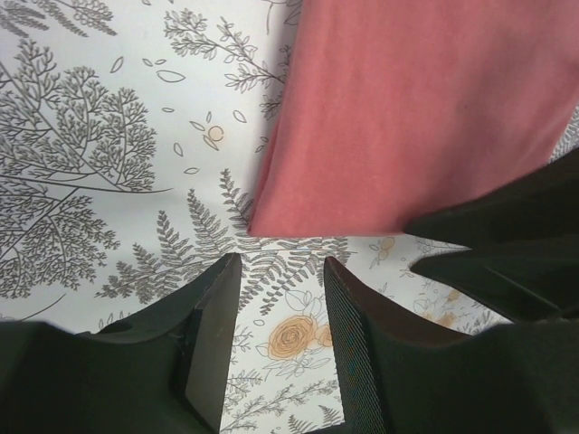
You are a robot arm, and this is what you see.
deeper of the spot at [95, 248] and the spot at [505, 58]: The spot at [505, 58]
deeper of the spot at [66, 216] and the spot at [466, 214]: The spot at [466, 214]
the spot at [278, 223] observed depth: 19 centimetres
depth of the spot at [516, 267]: 18 centimetres
